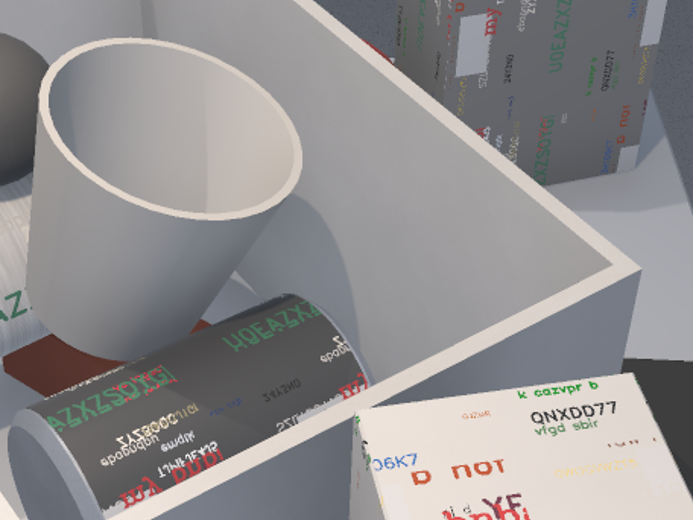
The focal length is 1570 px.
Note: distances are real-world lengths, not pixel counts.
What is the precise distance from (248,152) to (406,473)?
7.82 inches

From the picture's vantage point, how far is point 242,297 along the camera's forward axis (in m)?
0.693

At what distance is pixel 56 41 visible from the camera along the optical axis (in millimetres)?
666

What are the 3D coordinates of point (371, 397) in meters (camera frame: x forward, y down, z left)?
(0.424, 0.037, -0.007)

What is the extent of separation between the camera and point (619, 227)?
2.429ft

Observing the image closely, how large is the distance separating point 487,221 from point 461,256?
2.6 centimetres

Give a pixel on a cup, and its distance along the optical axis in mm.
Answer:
(157,152), 563 mm

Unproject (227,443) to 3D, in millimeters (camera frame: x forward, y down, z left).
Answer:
(499, 58, 38)

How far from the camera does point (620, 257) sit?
1.537ft

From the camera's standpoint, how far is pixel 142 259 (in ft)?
1.630

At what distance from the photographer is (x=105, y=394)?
1.646 ft

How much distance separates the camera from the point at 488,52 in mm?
695

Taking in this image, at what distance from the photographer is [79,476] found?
0.479 m
